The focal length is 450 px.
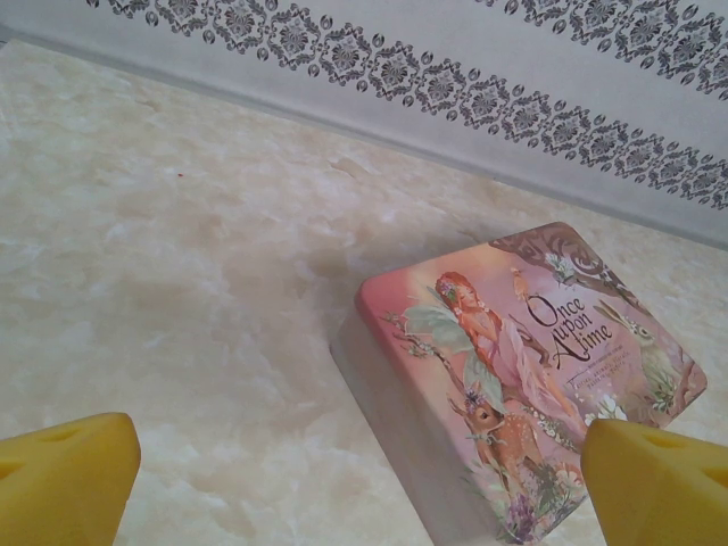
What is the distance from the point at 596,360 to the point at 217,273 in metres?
0.30

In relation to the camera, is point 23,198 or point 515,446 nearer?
point 515,446

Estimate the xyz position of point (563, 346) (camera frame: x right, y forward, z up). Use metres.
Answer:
(0.150, 0.323, -0.051)

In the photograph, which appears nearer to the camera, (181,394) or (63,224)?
(181,394)

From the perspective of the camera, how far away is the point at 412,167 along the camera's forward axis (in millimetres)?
541

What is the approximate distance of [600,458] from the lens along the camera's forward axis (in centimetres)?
8.9

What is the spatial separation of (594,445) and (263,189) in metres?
0.40

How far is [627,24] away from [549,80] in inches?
3.49

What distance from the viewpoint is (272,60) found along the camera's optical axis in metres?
0.51

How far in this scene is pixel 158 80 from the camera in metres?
0.50

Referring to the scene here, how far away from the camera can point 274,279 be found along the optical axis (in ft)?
1.26

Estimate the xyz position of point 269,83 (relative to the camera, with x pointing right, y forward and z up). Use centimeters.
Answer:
(-10.4, 53.2, 23.1)

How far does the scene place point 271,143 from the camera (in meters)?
0.49

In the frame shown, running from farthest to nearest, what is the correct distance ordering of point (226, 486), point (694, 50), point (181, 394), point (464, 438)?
point (694, 50)
point (181, 394)
point (226, 486)
point (464, 438)

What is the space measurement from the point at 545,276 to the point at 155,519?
32.2 cm

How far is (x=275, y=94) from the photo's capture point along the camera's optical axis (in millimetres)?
541

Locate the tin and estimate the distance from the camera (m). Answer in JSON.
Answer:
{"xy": [535, 364], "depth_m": 0.304}

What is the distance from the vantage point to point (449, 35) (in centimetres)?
48.9
